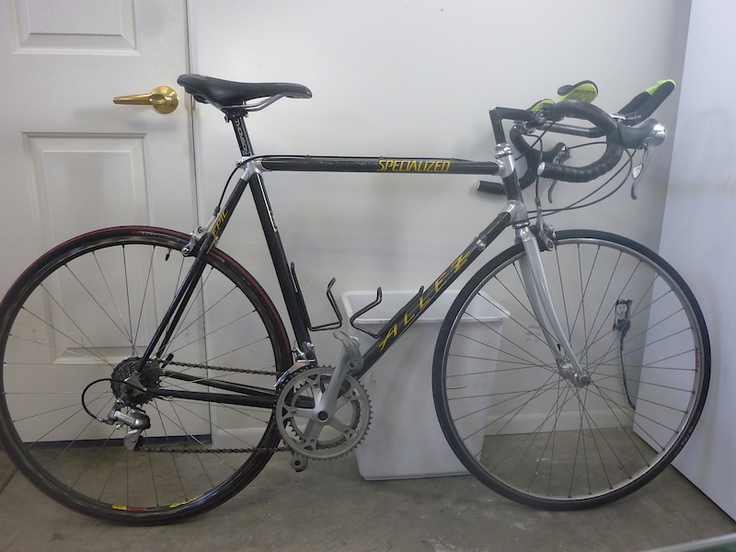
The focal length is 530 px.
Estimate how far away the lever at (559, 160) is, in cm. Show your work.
Endpoints: (569, 148), (548, 200)
True size ≈ 14.9 cm
Size in pixels = sqrt((569 - 548)^2 + (200 - 148)^2) = 56 px
Depth = focal length * true size / size in pixels = 530 * 14.9 / 56 = 141.0 cm
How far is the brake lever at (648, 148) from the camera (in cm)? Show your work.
Endpoints: (653, 119), (636, 199)
True size ≈ 15.7 cm
Size in pixels = sqrt((653 - 636)^2 + (199 - 119)^2) = 82 px
Depth = focal length * true size / size in pixels = 530 * 15.7 / 82 = 101.5 cm
